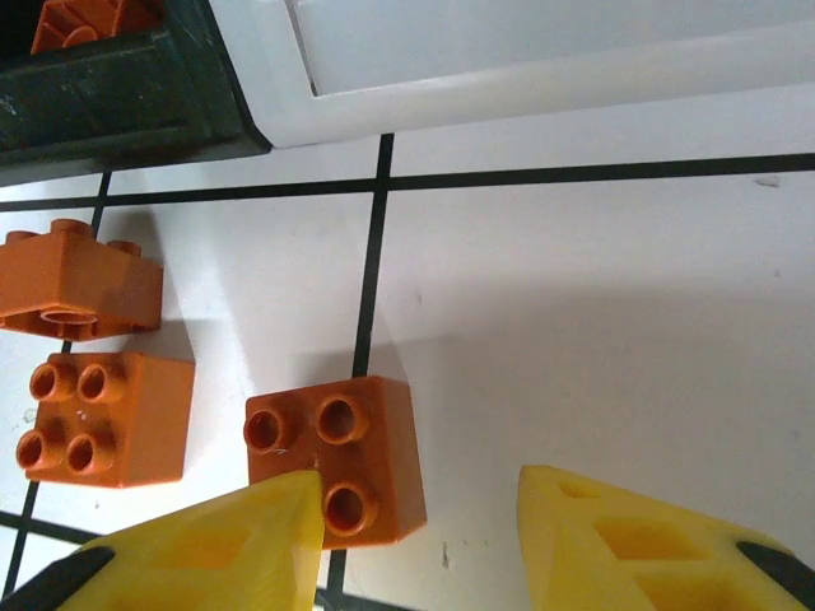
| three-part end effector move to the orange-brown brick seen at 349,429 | left 1.3 cm / up 1.0 cm / forward 0.7 cm |
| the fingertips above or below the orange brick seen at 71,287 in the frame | below |
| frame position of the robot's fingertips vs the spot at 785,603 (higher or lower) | higher |
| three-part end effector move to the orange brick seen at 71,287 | left 8.3 cm / up 2.4 cm / forward 4.1 cm |
